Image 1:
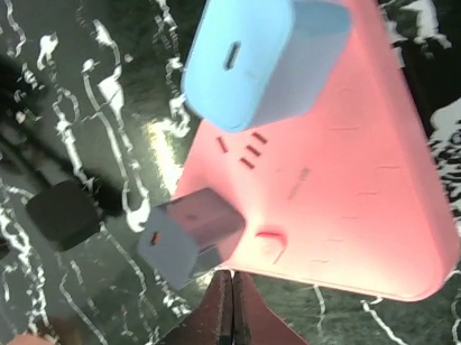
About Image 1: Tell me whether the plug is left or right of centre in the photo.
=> left
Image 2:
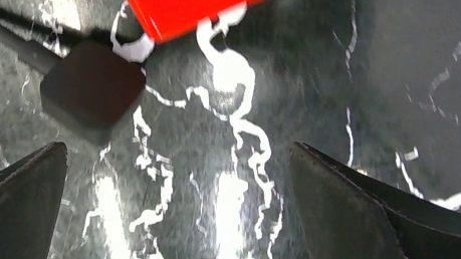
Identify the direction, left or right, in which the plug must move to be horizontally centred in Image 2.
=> right
